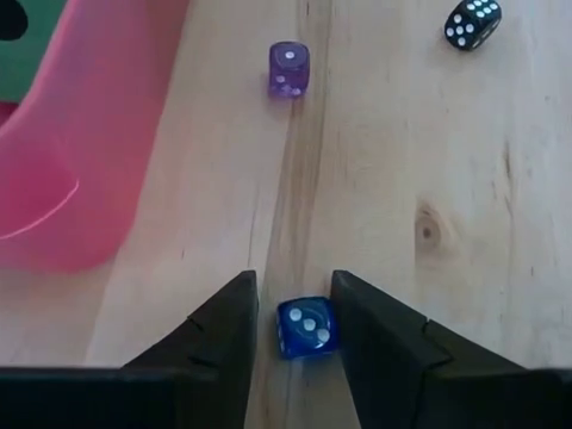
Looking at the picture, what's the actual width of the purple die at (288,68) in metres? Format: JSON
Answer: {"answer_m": 0.013}
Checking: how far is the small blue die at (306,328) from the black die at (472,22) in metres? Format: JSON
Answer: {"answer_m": 0.125}
